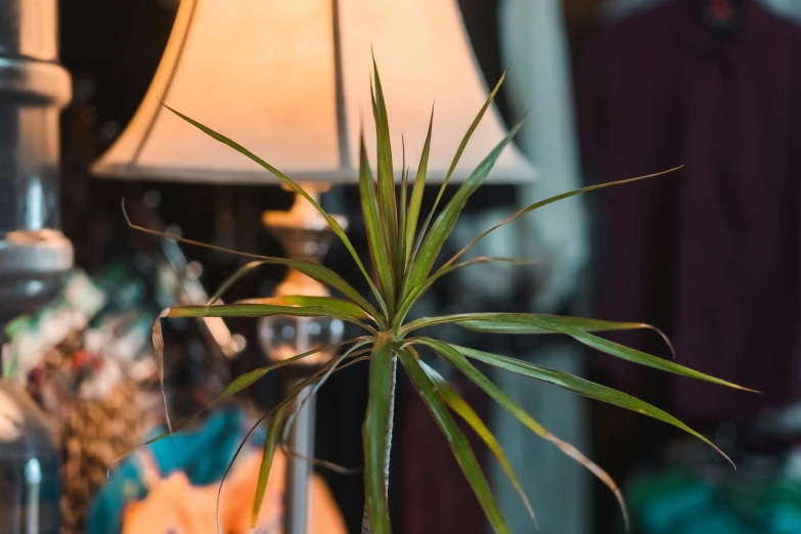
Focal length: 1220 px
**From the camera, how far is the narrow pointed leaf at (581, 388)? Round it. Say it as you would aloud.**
ninety-one centimetres

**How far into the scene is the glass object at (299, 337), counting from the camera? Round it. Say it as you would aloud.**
one hundred twenty-nine centimetres

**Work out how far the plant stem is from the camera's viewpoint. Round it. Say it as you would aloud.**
eighty-eight centimetres

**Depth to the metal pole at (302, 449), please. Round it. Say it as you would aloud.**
one hundred twenty-eight centimetres

